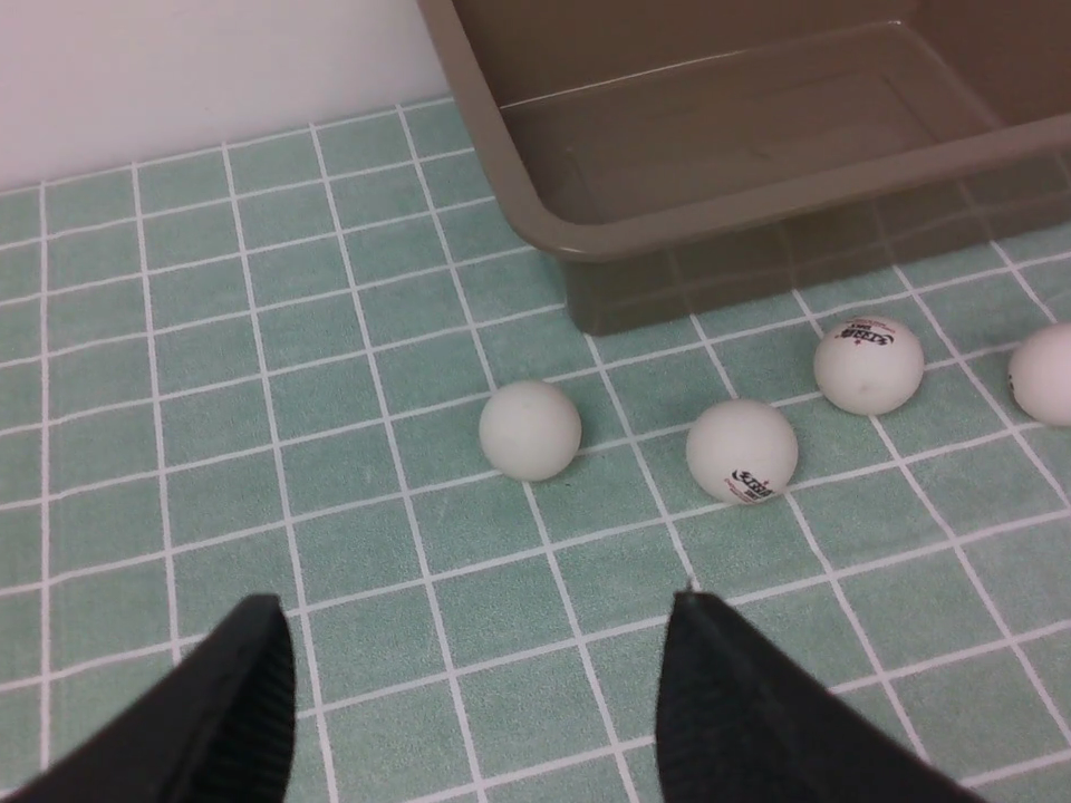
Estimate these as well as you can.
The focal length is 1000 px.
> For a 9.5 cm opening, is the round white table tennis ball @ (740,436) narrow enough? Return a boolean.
True
